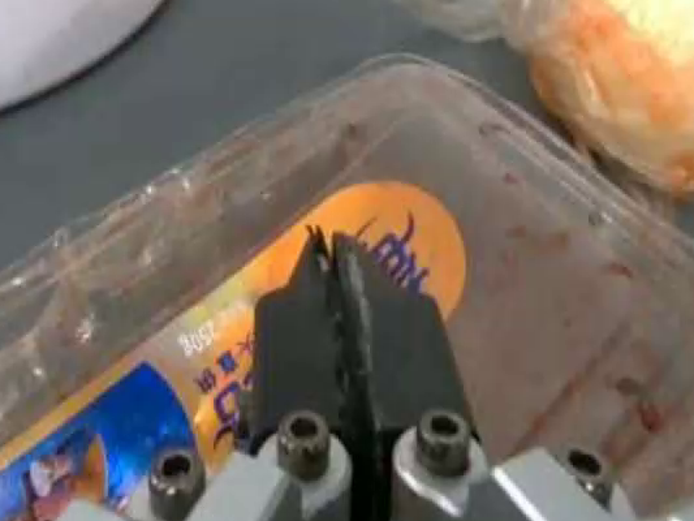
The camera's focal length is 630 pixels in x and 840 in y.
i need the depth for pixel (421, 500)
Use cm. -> 9.2 cm.
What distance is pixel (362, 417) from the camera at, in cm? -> 10.6 cm.
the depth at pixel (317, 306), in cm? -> 12.6 cm.
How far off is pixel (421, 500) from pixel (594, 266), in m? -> 0.104 m.
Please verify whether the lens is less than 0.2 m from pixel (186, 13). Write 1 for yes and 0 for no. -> 0
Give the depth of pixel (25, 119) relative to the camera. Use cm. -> 22.5 cm.
